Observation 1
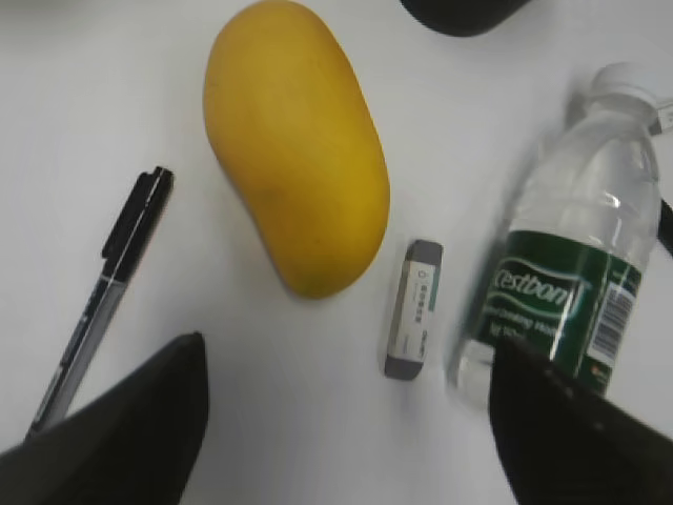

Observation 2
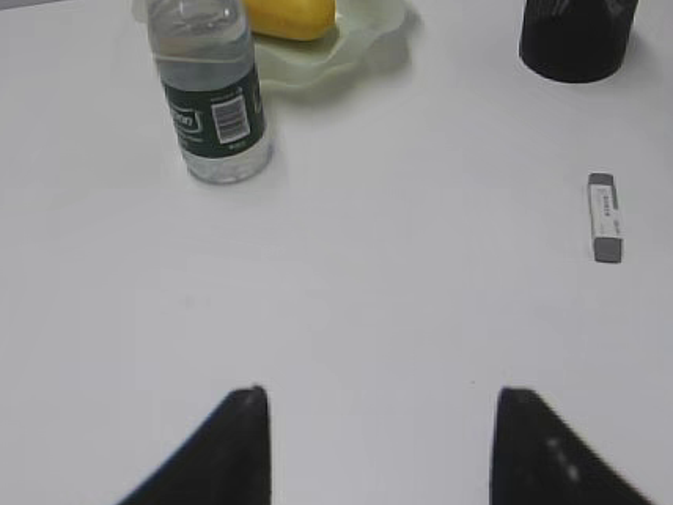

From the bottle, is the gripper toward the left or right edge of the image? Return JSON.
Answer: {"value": "right"}
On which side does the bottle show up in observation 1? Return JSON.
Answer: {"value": "right"}
